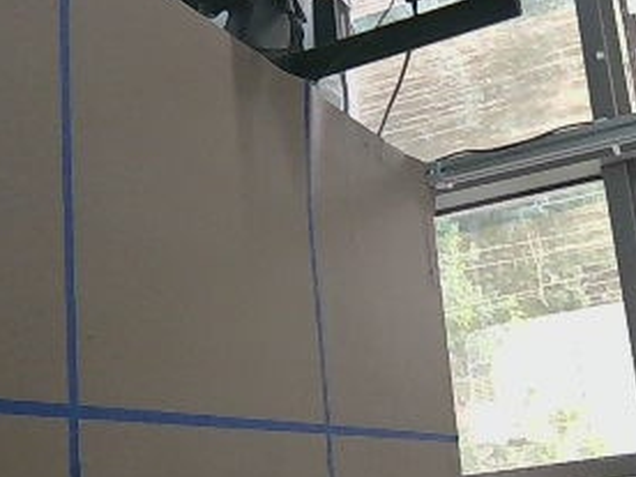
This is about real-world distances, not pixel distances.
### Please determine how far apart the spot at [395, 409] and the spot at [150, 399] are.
They're about 44.2 centimetres apart.

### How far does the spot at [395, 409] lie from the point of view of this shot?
Roughly 126.5 centimetres from the viewpoint.

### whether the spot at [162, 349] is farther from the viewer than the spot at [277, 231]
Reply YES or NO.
NO

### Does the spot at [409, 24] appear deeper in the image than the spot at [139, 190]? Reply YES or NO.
YES

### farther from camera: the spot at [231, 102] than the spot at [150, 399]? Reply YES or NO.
YES

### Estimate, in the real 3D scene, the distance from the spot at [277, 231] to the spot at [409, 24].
About 28.2 centimetres.

